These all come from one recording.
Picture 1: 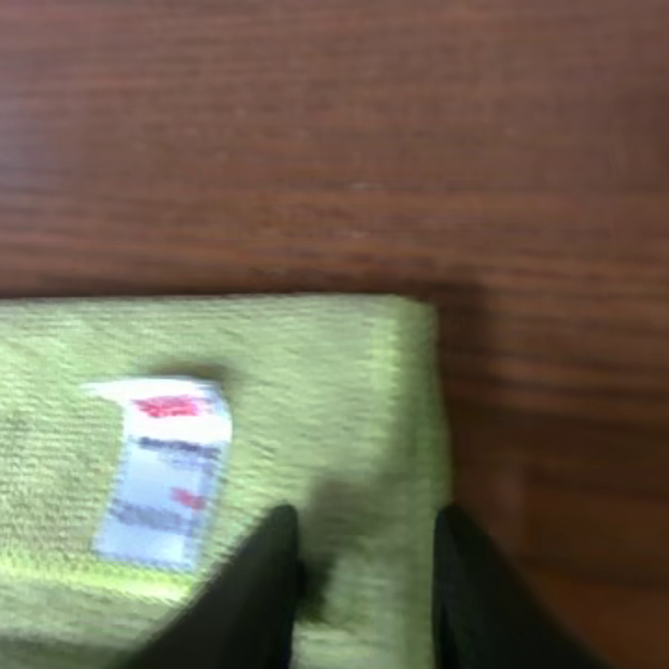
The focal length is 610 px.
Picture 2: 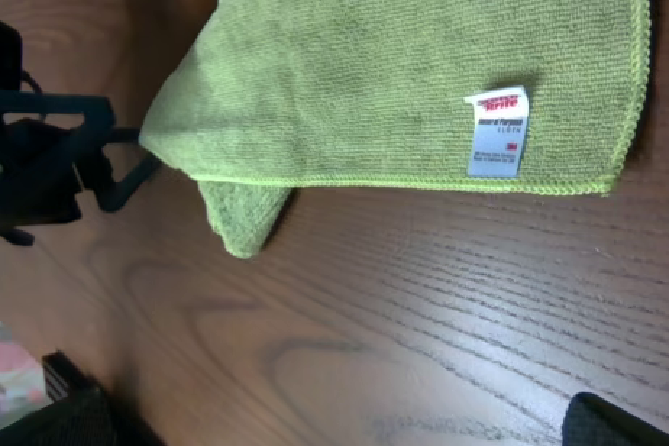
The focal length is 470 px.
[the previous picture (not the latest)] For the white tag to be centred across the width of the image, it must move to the right.
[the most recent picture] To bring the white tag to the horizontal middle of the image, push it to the left.
